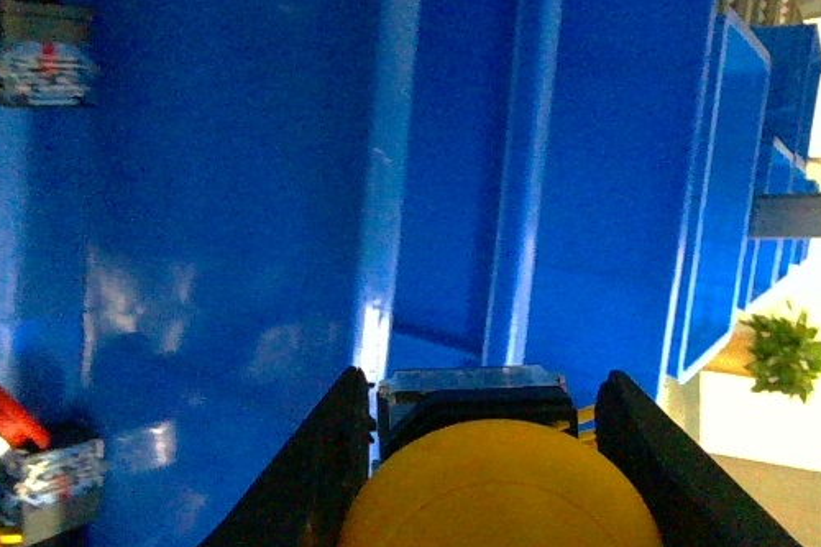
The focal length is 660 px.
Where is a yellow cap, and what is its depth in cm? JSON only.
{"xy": [501, 539], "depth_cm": 6.7}
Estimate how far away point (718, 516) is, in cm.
6.9
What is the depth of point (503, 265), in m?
0.288
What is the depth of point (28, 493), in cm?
25.6
